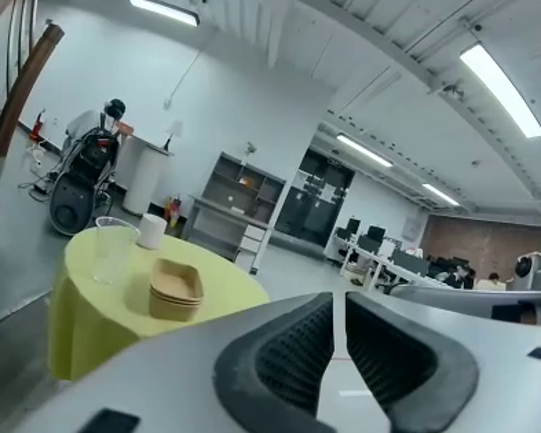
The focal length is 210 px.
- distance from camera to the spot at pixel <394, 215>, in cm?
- 410.8 centimetres.
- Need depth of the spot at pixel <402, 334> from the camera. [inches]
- 2.9 inches.
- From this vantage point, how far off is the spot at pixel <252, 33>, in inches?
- 86.1 inches.
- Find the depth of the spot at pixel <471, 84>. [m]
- 1.136 metres.
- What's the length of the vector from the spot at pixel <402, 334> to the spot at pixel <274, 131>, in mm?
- 2740 millimetres.
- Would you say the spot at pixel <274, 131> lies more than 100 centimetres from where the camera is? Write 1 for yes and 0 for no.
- 1
